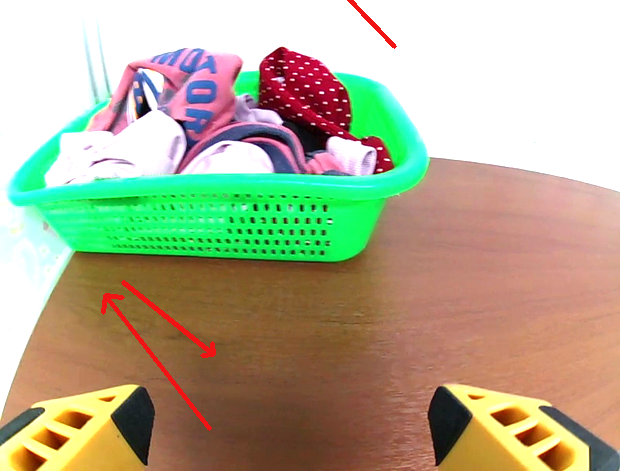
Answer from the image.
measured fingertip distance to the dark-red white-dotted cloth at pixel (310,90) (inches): 12.3
